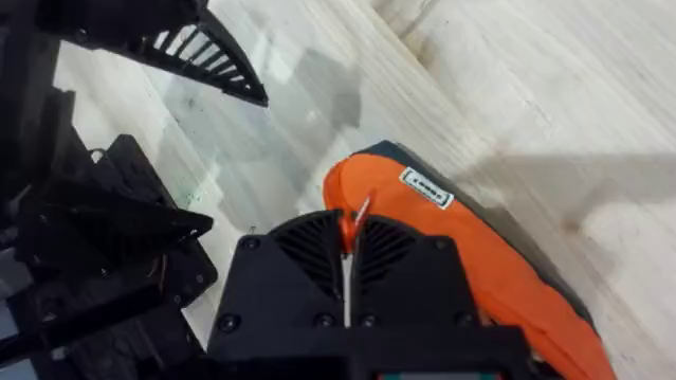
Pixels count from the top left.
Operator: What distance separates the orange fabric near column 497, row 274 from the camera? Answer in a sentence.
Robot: Along the camera's viewing axis, the orange fabric near column 497, row 274 is 235 mm out.
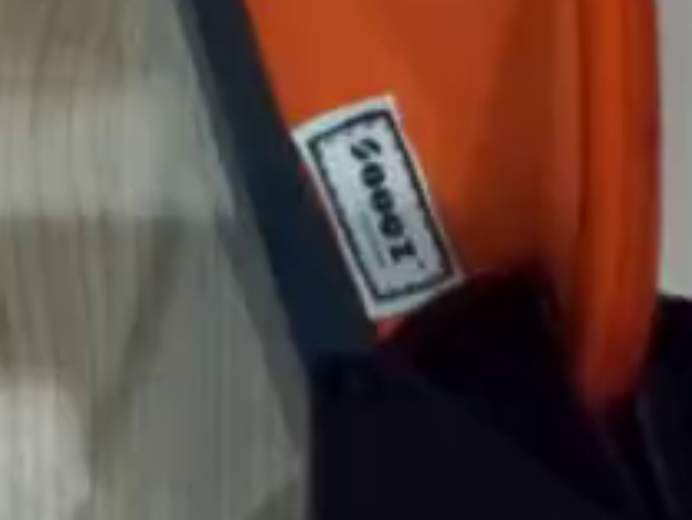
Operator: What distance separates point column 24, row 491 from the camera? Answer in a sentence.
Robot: Along the camera's viewing axis, point column 24, row 491 is 237 mm out.
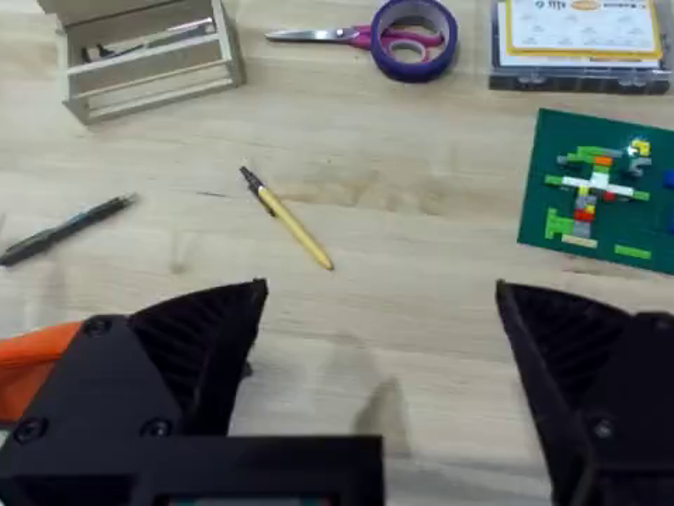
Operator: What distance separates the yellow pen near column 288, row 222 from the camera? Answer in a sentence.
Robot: Along the camera's viewing axis, the yellow pen near column 288, row 222 is 514 mm out.
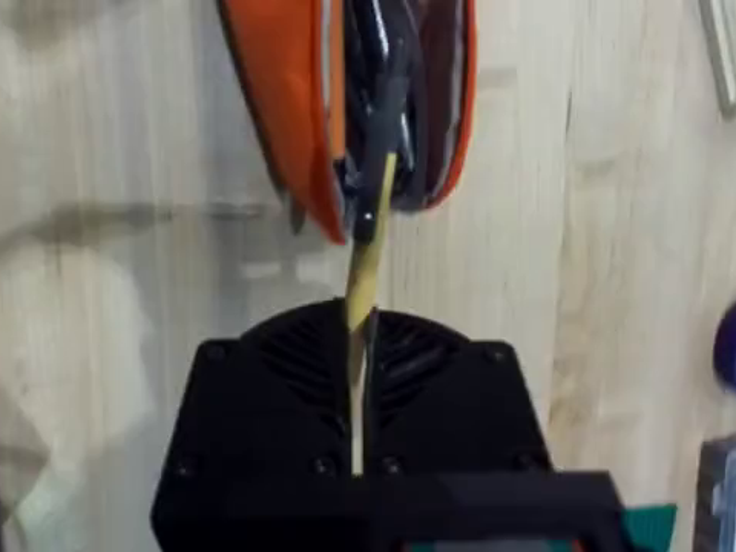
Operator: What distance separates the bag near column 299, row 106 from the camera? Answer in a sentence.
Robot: Along the camera's viewing axis, the bag near column 299, row 106 is 273 mm out.
